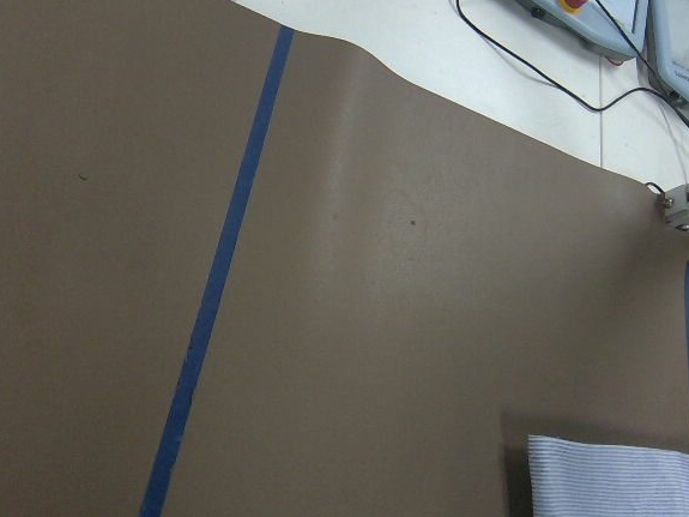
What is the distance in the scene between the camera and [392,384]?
0.35 m

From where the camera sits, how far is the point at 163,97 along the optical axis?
348mm

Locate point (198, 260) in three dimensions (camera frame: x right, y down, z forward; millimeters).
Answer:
(-85, 1, 327)

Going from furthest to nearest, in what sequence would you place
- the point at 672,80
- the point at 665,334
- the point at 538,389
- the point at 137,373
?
the point at 672,80, the point at 665,334, the point at 538,389, the point at 137,373

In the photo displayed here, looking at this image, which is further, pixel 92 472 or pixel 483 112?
pixel 483 112

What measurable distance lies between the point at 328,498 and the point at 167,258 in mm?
164

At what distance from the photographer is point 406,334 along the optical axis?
0.37 meters

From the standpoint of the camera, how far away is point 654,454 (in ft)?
1.31

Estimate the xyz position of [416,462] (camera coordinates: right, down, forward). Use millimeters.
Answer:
(44, 125, 343)

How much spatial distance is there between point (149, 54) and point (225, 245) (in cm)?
13.2

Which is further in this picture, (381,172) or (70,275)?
(381,172)

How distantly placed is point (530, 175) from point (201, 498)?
337 millimetres

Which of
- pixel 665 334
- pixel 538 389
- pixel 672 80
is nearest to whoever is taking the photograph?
pixel 538 389

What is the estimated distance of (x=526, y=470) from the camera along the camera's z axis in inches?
14.69

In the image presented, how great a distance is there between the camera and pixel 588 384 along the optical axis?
0.41 meters

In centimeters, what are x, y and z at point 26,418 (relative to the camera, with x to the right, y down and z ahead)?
(-15.3, 7.7, 27.3)

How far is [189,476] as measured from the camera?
0.959 ft

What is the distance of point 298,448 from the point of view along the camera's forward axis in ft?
1.04

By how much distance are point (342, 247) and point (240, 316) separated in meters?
0.08

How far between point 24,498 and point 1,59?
235 mm

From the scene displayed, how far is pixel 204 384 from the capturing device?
0.31 meters

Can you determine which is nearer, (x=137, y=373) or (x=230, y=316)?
(x=137, y=373)
